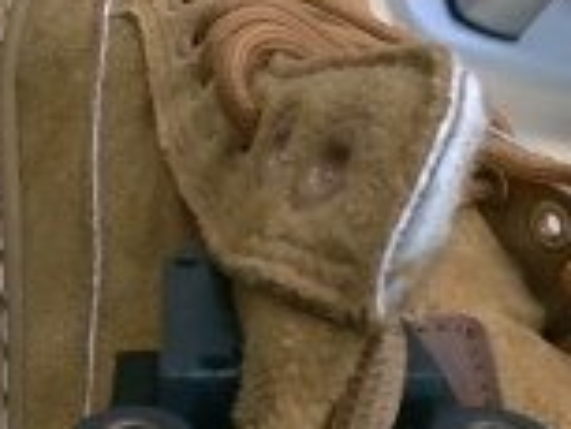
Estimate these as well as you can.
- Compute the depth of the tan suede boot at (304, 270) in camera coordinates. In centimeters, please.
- Depth: 9.0 centimeters.
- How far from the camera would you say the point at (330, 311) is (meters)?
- 0.086 meters or so.
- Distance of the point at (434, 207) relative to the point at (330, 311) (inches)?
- That's roughly 0.6 inches.
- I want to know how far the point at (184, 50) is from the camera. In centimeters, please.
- It's roughly 16.2 centimeters from the lens.
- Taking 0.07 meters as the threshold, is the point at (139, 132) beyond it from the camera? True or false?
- true
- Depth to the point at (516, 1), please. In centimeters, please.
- The depth is 42.3 centimeters.
